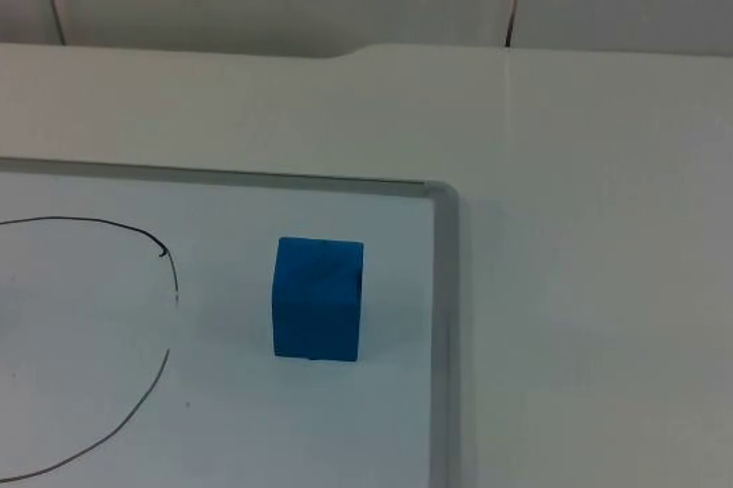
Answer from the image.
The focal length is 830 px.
width of the blue cube at (320, 272)? Measure in m.
=> Approx. 0.047 m.
how long is the blue cube at (320, 272)
Measure in m.
=> Approx. 0.068 m.
What's the depth to the blue cube at (320, 272)? Measure in m.
=> Approx. 0.455 m.
